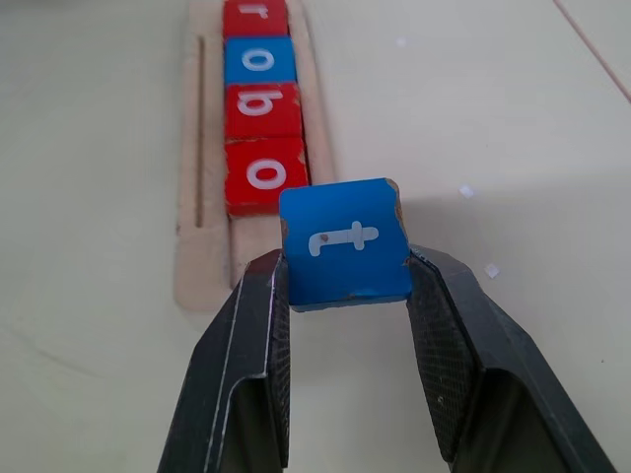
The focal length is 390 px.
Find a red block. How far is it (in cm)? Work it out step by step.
Location: (263, 167)
Edges: (226, 179), (306, 173)
Apparent span = sqrt((306 - 226)**2 + (179 - 173)**2) = 80 px
True span ~ 3.1 cm
Depth = focal length * true span / apparent span = 390 * 3.1 / 80 = 15.1 cm
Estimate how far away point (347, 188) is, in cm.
10.6
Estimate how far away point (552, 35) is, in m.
0.201
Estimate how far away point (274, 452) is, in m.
0.066
